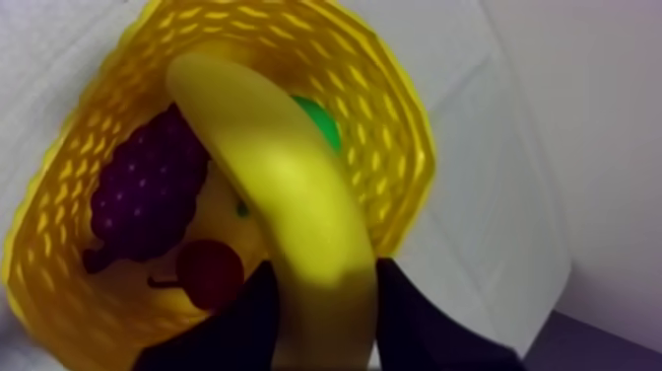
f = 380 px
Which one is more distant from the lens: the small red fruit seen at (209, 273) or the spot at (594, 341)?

the spot at (594, 341)

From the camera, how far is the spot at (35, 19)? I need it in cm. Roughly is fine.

approximately 17 centimeters

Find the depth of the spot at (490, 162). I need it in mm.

approximately 397 millimeters

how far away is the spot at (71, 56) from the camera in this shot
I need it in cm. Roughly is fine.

approximately 19 centimeters

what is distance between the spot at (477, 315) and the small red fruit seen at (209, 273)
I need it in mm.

approximately 344 millimeters

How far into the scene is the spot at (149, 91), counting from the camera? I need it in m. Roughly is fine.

approximately 0.18 meters

